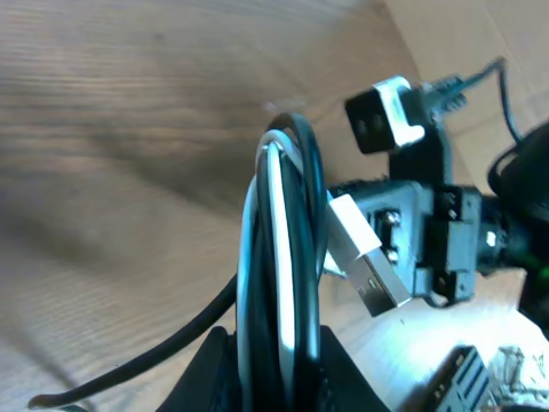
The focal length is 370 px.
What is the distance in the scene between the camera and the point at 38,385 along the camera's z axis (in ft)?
0.804

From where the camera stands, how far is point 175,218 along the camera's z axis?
0.353 m

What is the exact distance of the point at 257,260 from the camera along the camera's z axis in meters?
0.082

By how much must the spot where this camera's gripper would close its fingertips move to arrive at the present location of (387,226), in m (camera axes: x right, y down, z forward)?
(0.061, -0.024, 0.098)

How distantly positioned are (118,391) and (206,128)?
269mm

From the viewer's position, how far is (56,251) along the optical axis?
0.280m

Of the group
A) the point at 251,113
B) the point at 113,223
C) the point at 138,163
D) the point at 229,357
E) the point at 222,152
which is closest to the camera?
the point at 229,357

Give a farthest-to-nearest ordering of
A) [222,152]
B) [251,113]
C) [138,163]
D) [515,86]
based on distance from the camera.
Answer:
[515,86], [251,113], [222,152], [138,163]

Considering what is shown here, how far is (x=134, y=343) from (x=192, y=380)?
0.858 feet

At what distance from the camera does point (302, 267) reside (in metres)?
0.078

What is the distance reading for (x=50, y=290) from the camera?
269 millimetres

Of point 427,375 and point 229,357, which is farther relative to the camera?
point 427,375

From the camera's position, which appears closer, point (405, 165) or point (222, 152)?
point (405, 165)

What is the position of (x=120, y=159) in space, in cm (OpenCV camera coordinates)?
(-14.2, -4.2, 33.8)

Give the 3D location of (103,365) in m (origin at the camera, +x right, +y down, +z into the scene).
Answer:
(-0.128, 0.120, 0.273)

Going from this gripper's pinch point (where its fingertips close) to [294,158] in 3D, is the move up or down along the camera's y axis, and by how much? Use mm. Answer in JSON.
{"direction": "up", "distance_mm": 46}

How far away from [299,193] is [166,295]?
0.878 feet

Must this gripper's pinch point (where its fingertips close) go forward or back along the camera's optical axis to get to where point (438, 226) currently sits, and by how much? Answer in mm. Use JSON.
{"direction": "forward", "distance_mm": 106}

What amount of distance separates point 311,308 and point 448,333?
0.583 m

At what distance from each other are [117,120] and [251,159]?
0.155 metres

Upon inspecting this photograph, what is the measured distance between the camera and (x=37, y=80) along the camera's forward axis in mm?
315

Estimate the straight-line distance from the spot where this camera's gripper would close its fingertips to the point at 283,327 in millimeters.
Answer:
24

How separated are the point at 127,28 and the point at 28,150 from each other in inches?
7.23

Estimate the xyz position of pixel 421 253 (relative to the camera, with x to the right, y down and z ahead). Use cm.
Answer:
(8.0, 2.6, 20.3)

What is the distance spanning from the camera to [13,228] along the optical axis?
267mm

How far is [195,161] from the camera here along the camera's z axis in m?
0.390

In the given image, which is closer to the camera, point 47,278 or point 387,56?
point 47,278
